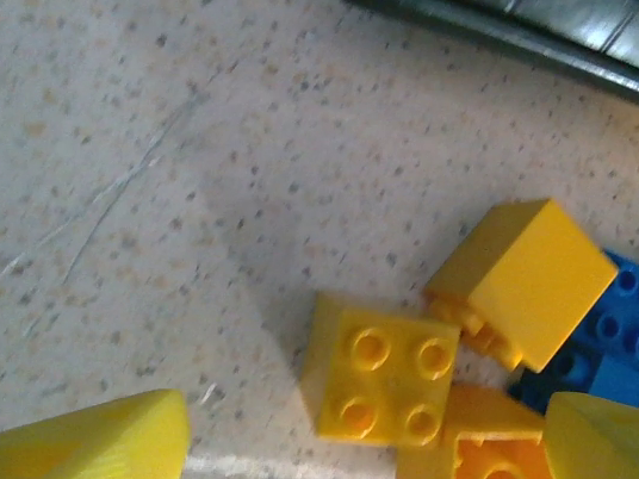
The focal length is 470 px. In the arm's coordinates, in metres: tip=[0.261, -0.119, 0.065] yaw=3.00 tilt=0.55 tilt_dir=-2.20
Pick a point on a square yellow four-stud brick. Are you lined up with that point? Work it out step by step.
Square yellow four-stud brick: pixel (382, 385)
Going straight down, the gripper lands at: (347, 392)
Offset right in the picture ≈ 0.009 m
Offset up in the picture ≈ 0.001 m
Picture right, in the arm's axes = (cos(yaw), sin(yaw)) = (cos(3.00), sin(3.00)) = (-0.990, 0.141)
Picture up, in the arm's axes = (-sin(yaw), cos(yaw)) = (-0.141, -0.990)
Move = offset right · picture right + offset up · picture up = 0.009 · (-0.990, 0.141) + 0.001 · (-0.141, -0.990) = (-0.009, 0.000) m
New position = tip + move = (0.261, -0.119) + (-0.009, 0.000) = (0.252, -0.119) m
Length of the move = √((-0.009)² + 0.000²) = 0.009 m
Lined up (within 0.02 m)? 0.009 < 0.02, so yes
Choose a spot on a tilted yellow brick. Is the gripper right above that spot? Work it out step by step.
Tilted yellow brick: pixel (520, 275)
Going straight down, the gripper lands at: (347, 392)
Offset right in the picture ≈ 0.051 m
Offset up in the picture ≈ 0.026 m
Picture right, in the arm's axes = (cos(yaw), sin(yaw)) = (cos(3.00), sin(3.00)) = (-0.990, 0.141)
Picture up, in the arm's axes = (-sin(yaw), cos(yaw)) = (-0.141, -0.990)
Move = offset right · picture right + offset up · picture up = 0.051 · (-0.990, 0.141) + 0.026 · (-0.141, -0.990) = (-0.054, -0.019) m
New position = tip + move = (0.261, -0.119) + (-0.054, -0.019) = (0.207, -0.138) m
Length of the move = √((-0.054)² + (-0.019)²) = 0.057 m
Lined up (within 0.02 m)? 0.057 ≥ 0.02, so no
